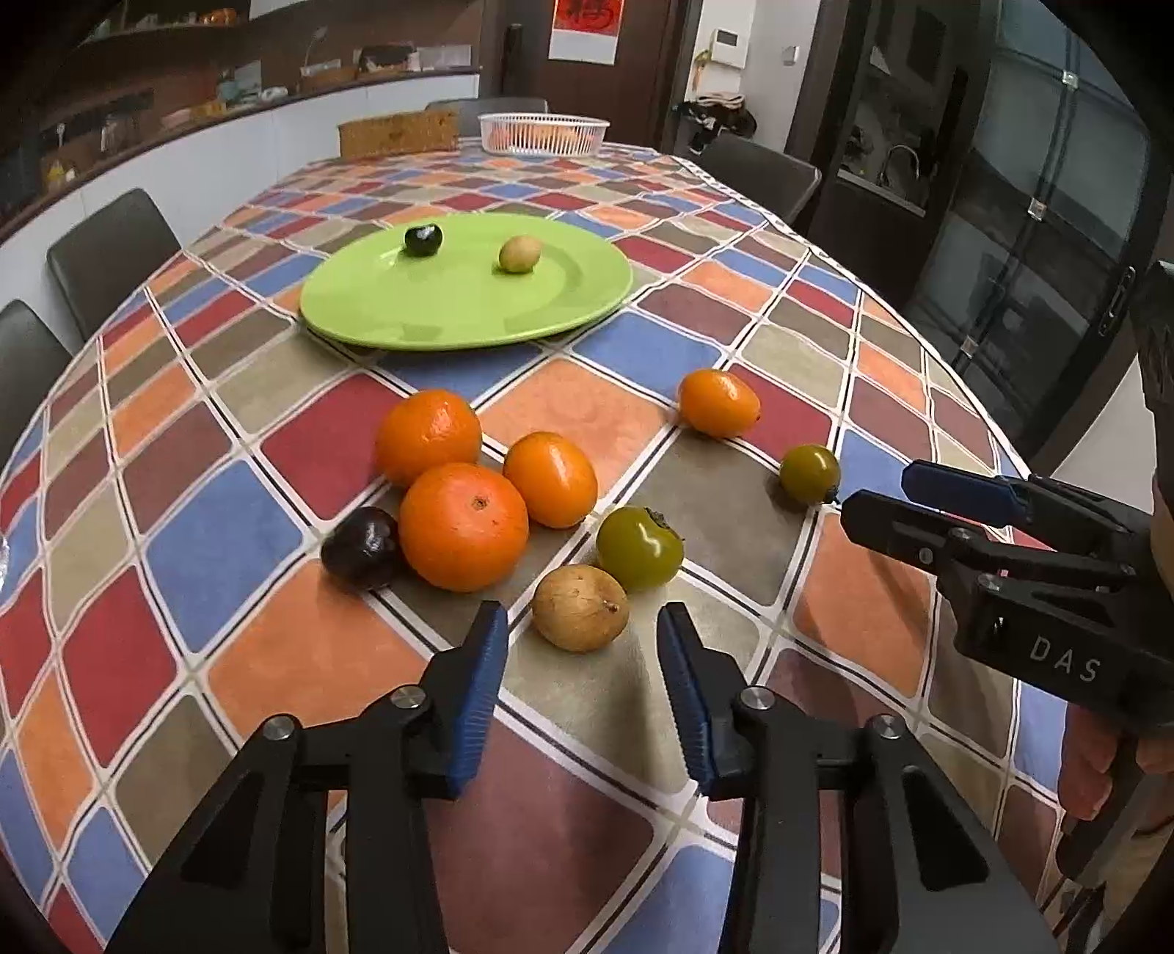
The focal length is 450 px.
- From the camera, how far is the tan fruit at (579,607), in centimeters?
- 12.1 cm
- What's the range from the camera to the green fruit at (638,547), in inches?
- 5.4 in
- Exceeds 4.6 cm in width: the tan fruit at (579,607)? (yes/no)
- no
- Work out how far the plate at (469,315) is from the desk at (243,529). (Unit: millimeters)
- 169 mm
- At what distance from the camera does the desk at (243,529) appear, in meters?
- 0.144 m
